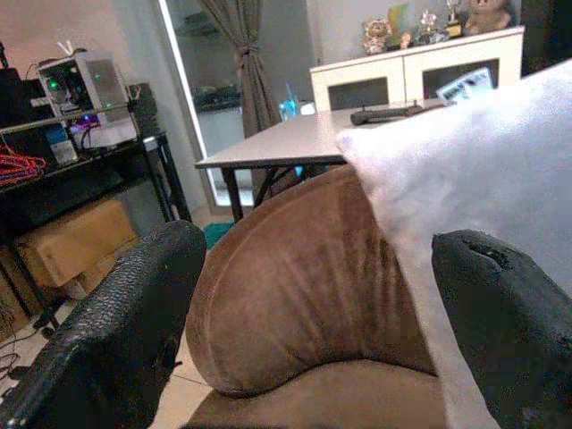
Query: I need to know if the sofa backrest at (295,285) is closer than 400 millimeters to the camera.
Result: nope
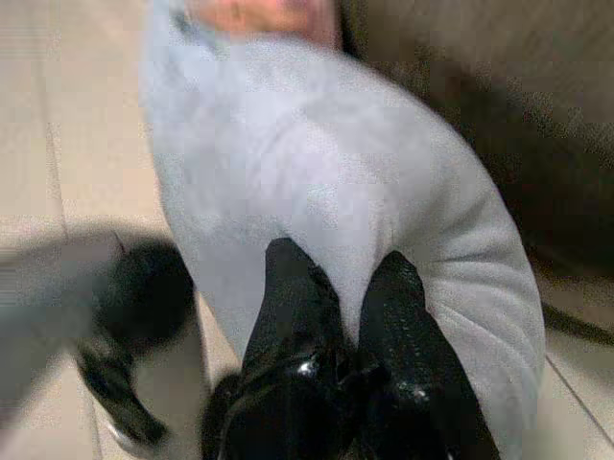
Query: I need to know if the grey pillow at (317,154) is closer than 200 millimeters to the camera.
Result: yep
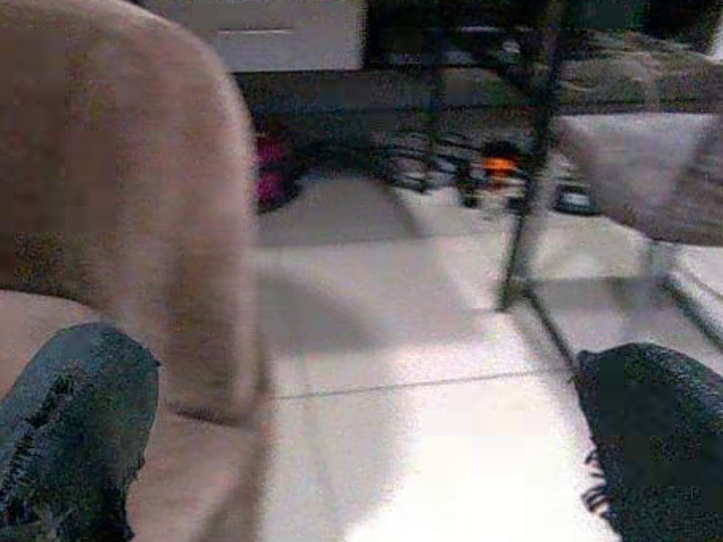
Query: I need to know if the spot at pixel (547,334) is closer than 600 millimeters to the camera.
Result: nope
